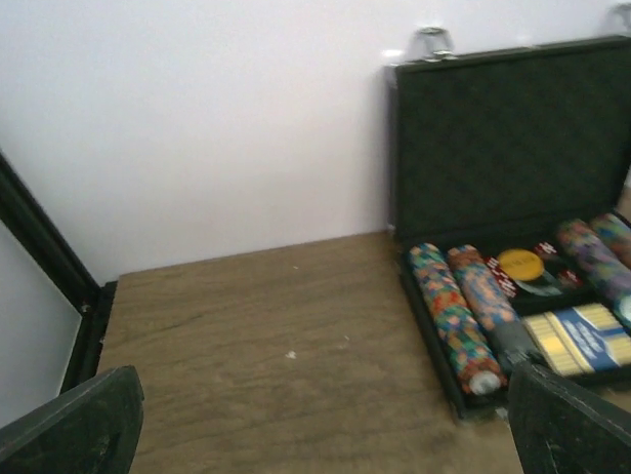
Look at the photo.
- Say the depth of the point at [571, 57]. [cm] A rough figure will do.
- 39 centimetres.
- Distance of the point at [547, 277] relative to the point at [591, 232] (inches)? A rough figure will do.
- 3 inches.
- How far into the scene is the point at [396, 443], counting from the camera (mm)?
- 353 millimetres.
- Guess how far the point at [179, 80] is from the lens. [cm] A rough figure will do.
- 38 centimetres.
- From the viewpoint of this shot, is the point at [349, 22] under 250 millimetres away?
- No.
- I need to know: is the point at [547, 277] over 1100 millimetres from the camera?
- No.
